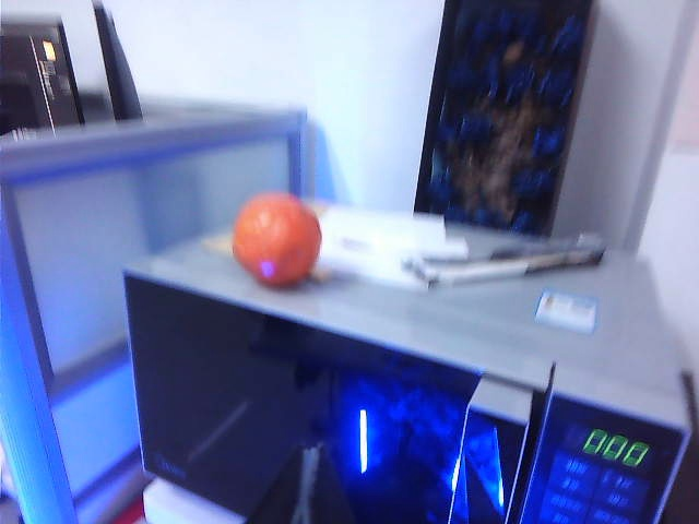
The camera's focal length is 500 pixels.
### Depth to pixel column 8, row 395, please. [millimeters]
537 mm.

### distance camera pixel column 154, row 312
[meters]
Maybe 0.45 m.

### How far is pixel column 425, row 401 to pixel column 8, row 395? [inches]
~18 in

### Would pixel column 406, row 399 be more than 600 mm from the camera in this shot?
no

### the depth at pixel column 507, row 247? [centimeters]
Approximately 56 cm.

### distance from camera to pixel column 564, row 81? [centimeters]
The camera is 72 cm from pixel column 564, row 81.

